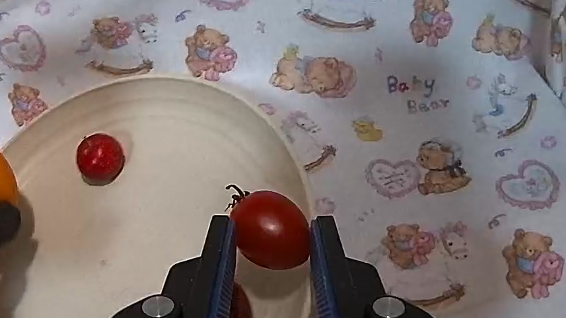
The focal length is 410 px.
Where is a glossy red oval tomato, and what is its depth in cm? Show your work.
Location: (270, 224)
Opposite edges: (269, 191), (269, 268)
Size in the image = 268 - 191 = 77 px
Actual size: about 2.4 cm
Depth = focal length * actual size / size in the image = 410 * 2.4 / 77 = 12.8 cm
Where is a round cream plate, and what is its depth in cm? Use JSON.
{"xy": [90, 251], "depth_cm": 17.7}
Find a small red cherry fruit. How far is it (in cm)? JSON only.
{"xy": [102, 157], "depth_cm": 19.5}
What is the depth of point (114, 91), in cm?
21.8
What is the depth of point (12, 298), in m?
0.164
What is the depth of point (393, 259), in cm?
16.6
